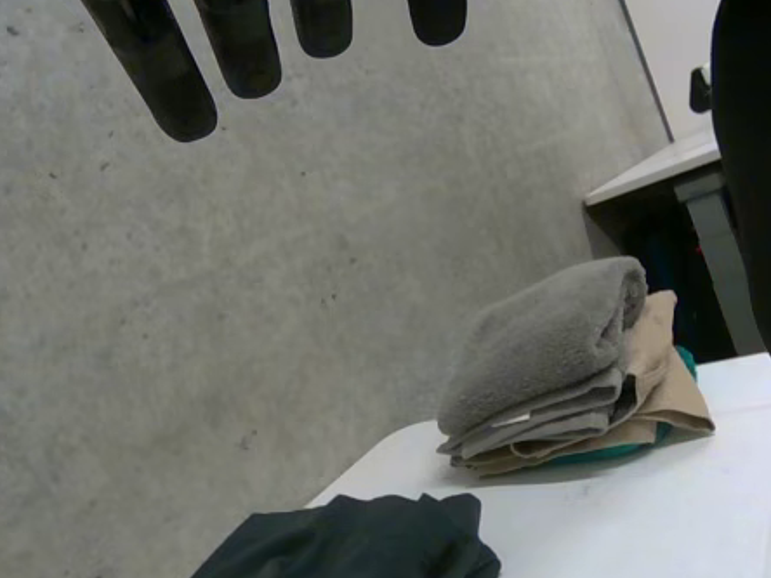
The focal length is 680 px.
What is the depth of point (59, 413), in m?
0.62
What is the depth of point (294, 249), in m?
0.91
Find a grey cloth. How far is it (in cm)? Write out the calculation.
Location: (553, 335)
Opposite edges: (444, 394), (644, 296)
Size in the image = √((644 - 444)² + (394 - 296)²) = 223 px
Real size ≈ 20.9 cm
Distance = focal length × real size / size in the image = 680 × 20.9 / 223 = 63.7 cm
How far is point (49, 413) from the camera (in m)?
0.61
